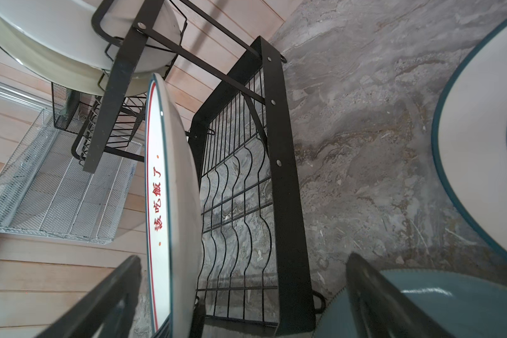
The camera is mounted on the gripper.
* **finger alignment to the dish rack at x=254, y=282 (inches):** right 0.8; down 8.3
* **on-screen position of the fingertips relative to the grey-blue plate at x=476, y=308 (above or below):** above
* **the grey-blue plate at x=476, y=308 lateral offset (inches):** right 5.6
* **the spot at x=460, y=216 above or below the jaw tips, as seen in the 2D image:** above
